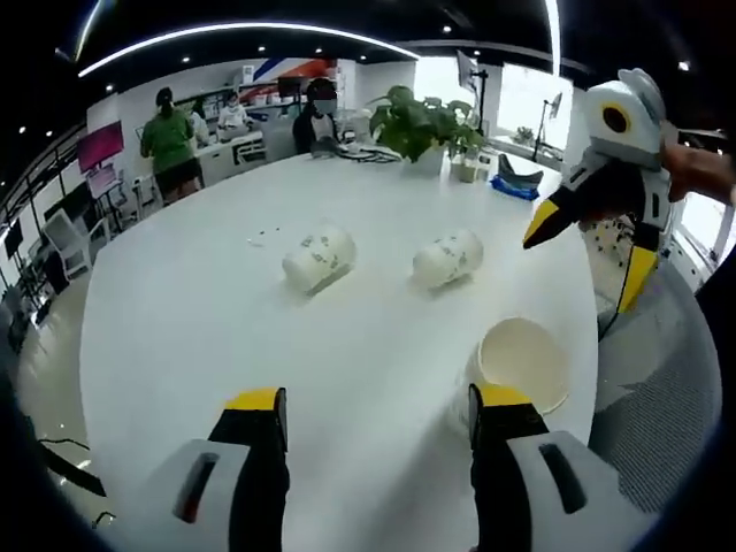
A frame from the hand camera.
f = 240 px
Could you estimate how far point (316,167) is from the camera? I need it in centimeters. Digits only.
83.5
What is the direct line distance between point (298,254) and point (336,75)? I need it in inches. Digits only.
259.3
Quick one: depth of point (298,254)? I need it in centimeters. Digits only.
29.9
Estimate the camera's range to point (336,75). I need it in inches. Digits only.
177.1
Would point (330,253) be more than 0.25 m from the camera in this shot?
yes
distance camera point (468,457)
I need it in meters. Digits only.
0.162
